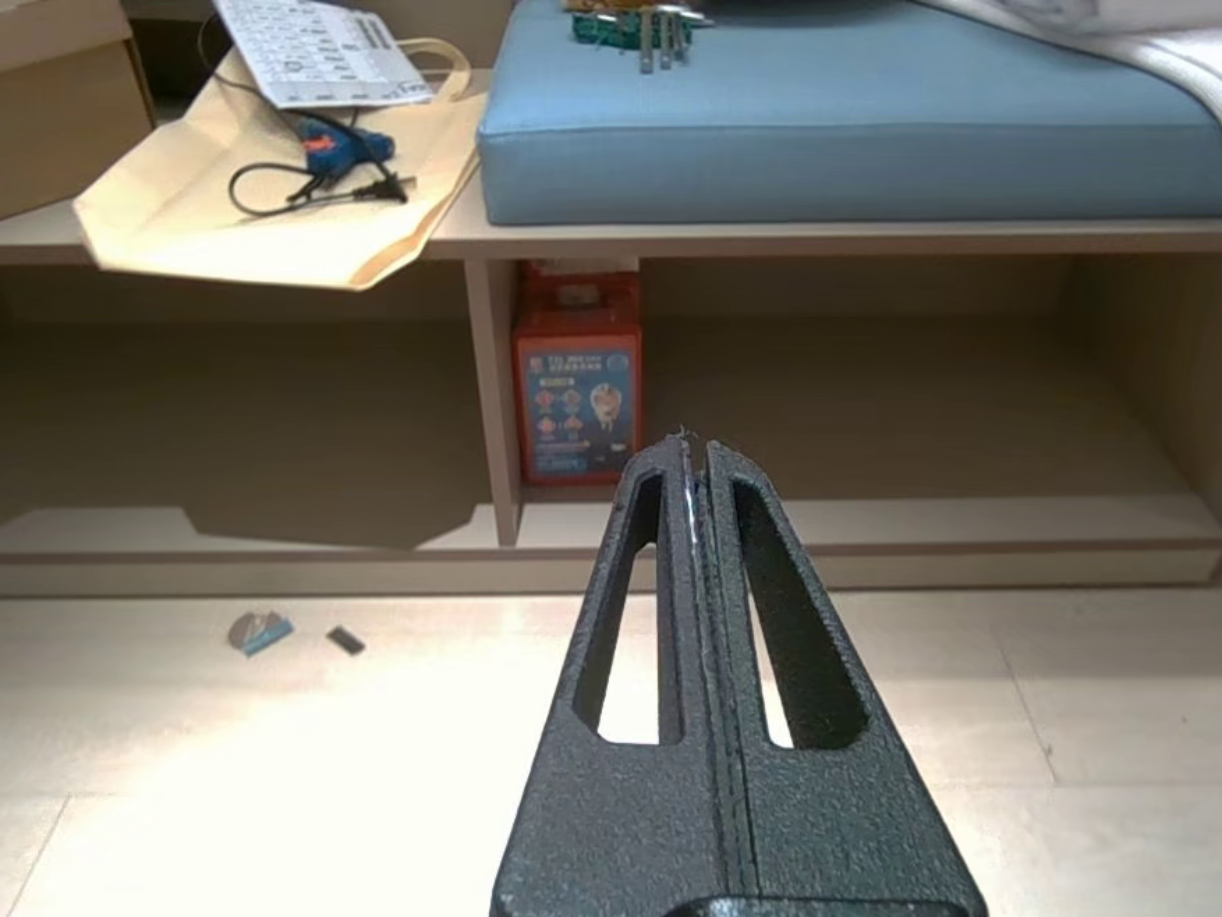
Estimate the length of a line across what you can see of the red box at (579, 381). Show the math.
Real span ≈ 23.2 cm
Opposite edges: (576, 276), (582, 482)
Span in pixels = √((582 − 576)² + (482 − 276)²) = 206 px
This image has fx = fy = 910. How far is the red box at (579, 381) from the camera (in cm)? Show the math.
Depth = focal length × real span ÷ span in pixels = 910 × 23.2 ÷ 206 = 102.5 cm
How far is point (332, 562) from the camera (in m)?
0.98
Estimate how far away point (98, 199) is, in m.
0.74
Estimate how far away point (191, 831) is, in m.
0.81
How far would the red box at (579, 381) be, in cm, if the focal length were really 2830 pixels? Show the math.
Depth = focal length × real span ÷ span in pixels = 2830 × 23.2 ÷ 206 = 318.7 cm
